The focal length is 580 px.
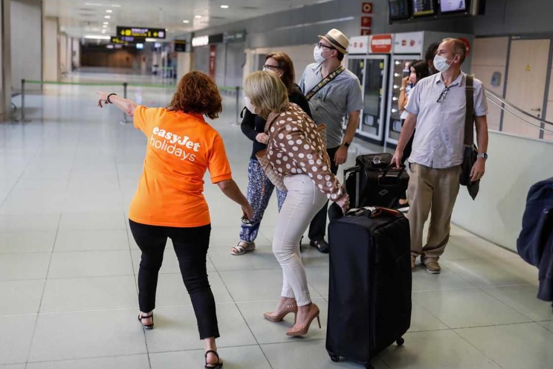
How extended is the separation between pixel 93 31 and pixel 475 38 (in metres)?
40.7

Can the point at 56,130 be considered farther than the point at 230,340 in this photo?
Yes

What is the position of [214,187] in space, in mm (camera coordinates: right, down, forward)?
(-733, 34, 6861)

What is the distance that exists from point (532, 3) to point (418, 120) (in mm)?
6025

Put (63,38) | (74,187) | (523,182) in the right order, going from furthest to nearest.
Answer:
(63,38)
(74,187)
(523,182)

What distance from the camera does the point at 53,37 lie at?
2956 cm

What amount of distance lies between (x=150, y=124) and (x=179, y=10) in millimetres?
21137

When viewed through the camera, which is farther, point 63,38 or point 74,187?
point 63,38

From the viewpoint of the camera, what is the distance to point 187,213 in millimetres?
2658

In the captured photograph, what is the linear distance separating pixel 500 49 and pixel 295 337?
814cm

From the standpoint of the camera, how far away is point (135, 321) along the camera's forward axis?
327 centimetres

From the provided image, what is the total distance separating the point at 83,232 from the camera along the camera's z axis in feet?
16.2

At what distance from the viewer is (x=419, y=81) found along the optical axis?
4.19m

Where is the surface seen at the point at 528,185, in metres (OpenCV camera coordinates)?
(2.04, 0.00, 4.71)

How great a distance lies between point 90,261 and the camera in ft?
13.8

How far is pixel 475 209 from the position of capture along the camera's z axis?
17.6 feet

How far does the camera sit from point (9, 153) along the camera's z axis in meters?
8.50

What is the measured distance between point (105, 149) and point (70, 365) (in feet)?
23.2

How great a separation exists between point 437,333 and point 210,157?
1676 mm

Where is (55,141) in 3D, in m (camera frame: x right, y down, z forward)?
(-3.78, -0.73, 9.93)

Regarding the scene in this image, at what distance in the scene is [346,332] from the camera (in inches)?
109

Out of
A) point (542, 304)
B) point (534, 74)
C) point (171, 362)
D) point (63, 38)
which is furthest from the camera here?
point (63, 38)
